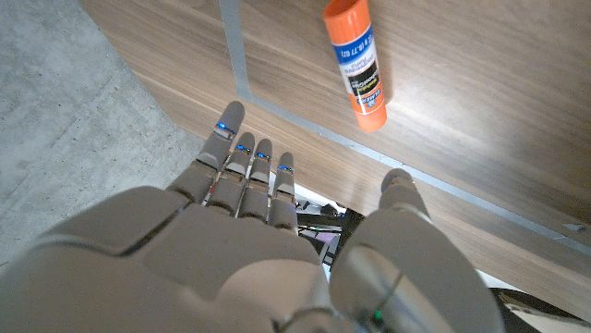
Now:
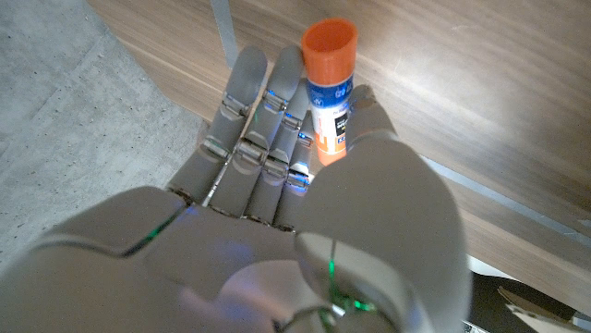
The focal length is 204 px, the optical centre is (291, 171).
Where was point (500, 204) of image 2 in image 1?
[492, 213]
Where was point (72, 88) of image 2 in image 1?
[90, 117]
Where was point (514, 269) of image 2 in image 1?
[515, 278]
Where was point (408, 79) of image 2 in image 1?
[401, 104]
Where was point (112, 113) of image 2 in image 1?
[123, 139]
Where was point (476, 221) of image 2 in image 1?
[473, 231]
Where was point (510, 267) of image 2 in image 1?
[510, 276]
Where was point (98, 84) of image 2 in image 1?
[112, 113]
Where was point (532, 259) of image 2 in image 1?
[530, 266]
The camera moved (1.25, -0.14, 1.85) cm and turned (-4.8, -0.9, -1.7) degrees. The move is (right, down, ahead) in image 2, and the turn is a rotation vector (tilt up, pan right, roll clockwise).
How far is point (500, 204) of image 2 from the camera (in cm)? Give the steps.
Same point in image 1: (492, 213)
Lens distortion: small
With the camera's turn undone = (492, 213) rotated by (4.8, 0.9, 1.7) degrees = (494, 202)
Parallax in x = 494 - 500 = -6 px, too small to triangulate
Depth by eye ≈ 25.1 cm
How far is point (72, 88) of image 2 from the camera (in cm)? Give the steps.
Same point in image 1: (90, 117)
Lens distortion: small, but non-square pixels can throw off triangulation
Depth by eye ≈ 30.7 cm
